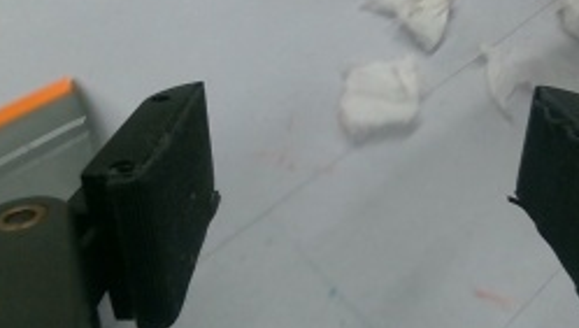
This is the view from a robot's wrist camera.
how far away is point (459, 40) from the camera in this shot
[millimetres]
Estimated at 246 mm.
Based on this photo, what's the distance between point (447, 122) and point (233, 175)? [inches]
The distance is about 3.8 in.
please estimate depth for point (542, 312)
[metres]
Point (542, 312) sits about 0.170 m away.
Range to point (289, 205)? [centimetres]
20.6 cm or so.
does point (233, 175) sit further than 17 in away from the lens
No.
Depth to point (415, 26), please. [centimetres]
It's about 24.6 cm away.
